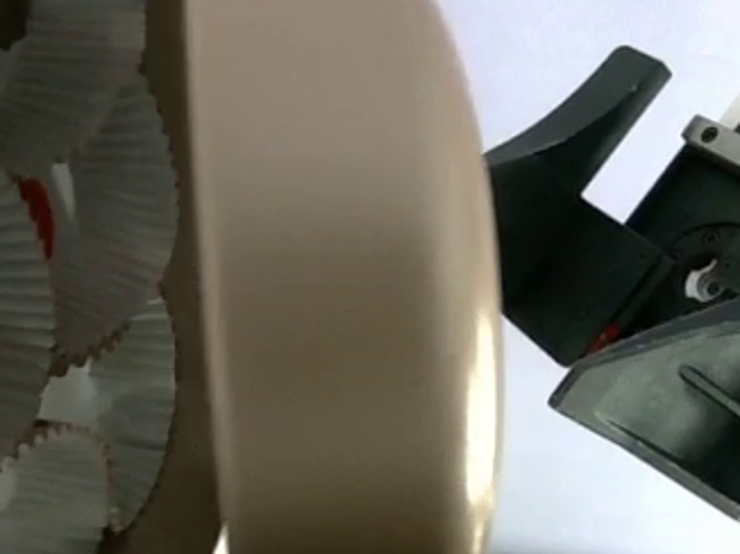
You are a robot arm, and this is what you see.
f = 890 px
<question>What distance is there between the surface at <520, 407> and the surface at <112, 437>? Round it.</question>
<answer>61 cm</answer>
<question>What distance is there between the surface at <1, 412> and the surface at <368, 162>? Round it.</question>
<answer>16 cm</answer>
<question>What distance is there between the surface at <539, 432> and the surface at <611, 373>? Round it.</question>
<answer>66 cm</answer>
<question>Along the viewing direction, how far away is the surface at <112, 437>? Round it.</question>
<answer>27 cm</answer>
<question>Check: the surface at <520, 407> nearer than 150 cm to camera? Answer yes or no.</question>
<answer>Yes</answer>
